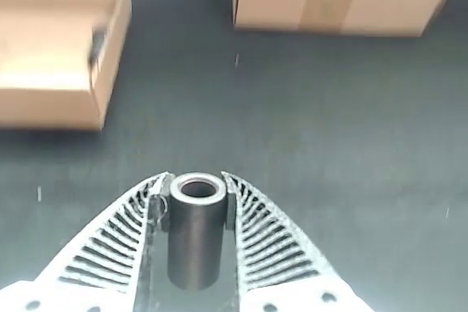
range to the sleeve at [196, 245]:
12.0 cm
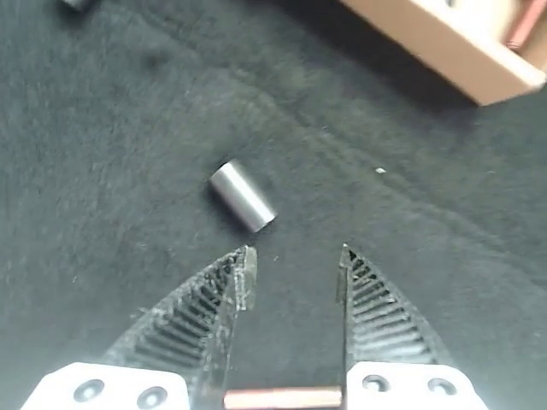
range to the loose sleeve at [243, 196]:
19.1 cm
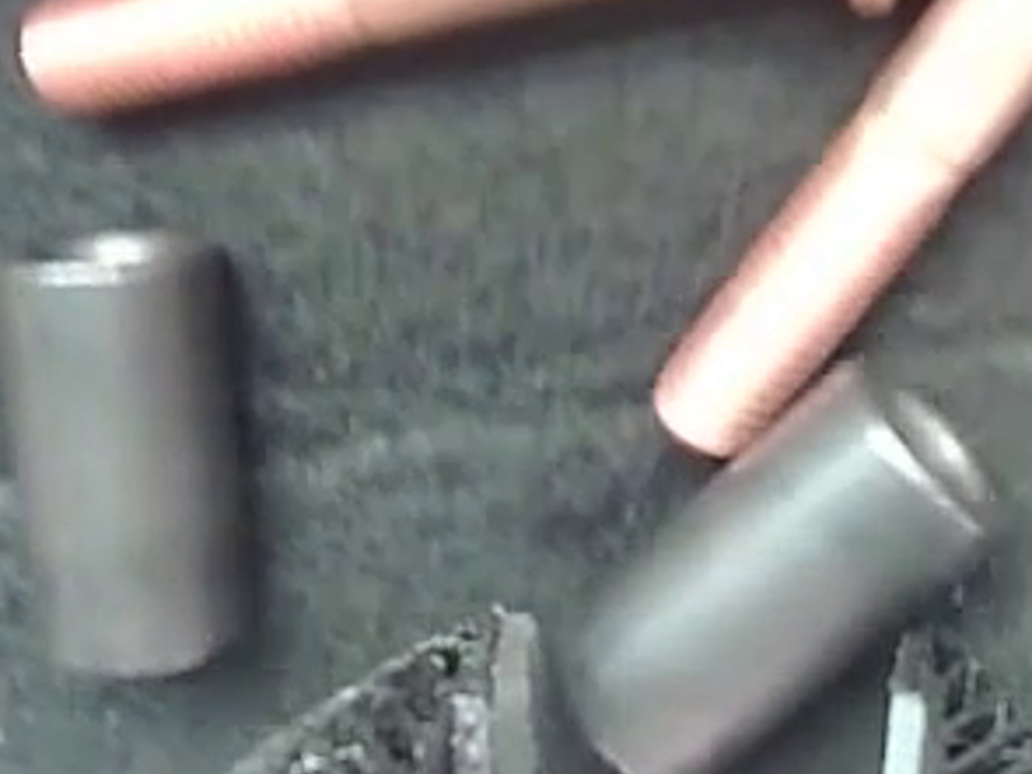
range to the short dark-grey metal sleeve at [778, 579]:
12.4 cm
